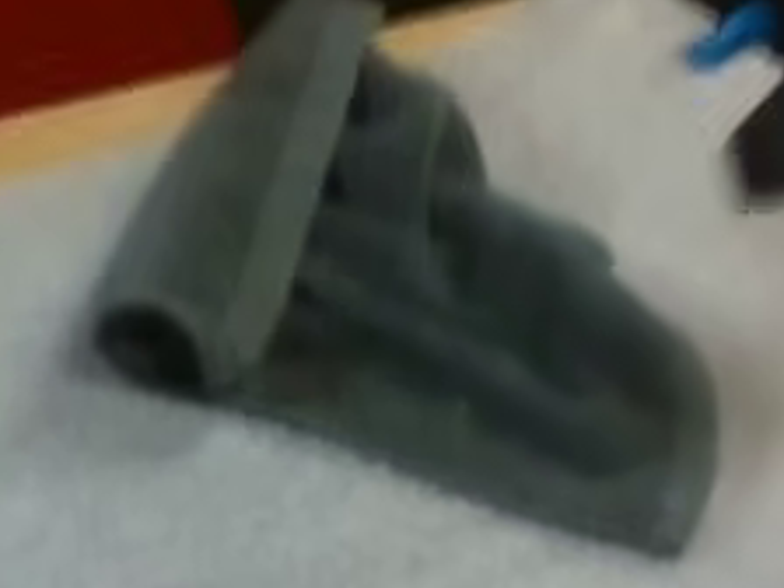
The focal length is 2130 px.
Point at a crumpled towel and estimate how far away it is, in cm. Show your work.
Position in the image: (418, 278)
Edges: (165, 158), (702, 360)
Span in pixels = sqrt((702 - 165)**2 + (360 - 158)**2) = 574 px
Actual span ~ 17.5 cm
Depth = focal length * actual span / span in pixels = 2130 * 17.5 / 574 = 64.9 cm
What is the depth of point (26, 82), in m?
1.166
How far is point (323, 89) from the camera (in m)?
0.686
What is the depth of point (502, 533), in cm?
56.5
